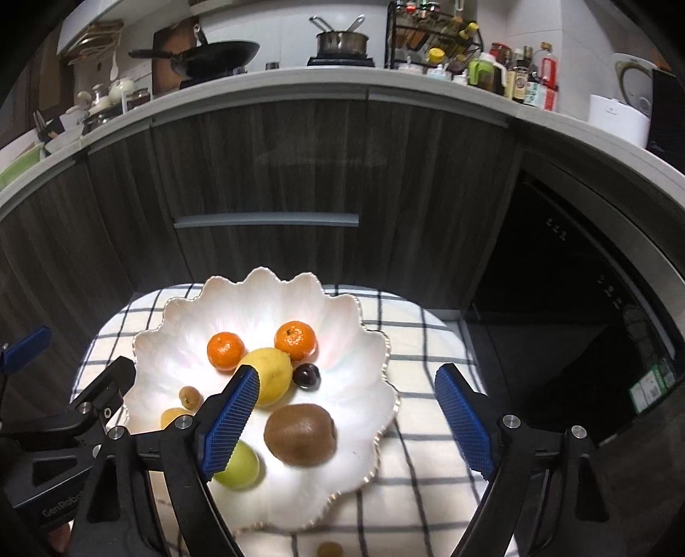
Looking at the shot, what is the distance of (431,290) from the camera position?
85.7 cm

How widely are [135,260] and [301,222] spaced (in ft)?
2.36

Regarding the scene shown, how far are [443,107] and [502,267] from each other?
44.7 centimetres

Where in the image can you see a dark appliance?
(578,279)

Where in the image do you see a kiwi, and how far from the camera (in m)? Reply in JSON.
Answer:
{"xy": [300, 434], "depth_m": 0.191}

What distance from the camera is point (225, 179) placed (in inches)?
24.09

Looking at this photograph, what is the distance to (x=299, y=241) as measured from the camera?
0.75 meters

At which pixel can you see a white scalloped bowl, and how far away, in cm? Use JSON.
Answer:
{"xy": [343, 326], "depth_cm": 28.9}

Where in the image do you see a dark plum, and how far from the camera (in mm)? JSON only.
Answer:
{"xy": [306, 376], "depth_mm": 260}

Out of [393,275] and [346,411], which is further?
[393,275]

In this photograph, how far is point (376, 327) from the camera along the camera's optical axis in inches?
13.66

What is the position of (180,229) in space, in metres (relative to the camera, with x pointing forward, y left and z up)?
(0.713, 0.536, 0.212)

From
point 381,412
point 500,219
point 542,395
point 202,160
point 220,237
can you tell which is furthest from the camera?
point 220,237

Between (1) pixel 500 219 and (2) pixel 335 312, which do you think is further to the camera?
(1) pixel 500 219

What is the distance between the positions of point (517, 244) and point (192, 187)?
0.90 meters

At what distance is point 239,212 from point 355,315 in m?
0.57

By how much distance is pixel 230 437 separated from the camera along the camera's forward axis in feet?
0.26

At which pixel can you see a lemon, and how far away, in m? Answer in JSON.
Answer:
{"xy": [272, 375], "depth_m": 0.229}

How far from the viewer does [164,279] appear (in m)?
0.87

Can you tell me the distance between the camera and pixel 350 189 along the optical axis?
63.7 centimetres

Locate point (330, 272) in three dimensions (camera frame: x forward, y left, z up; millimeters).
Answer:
(824, 50, 70)

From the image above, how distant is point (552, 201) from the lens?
0.41m
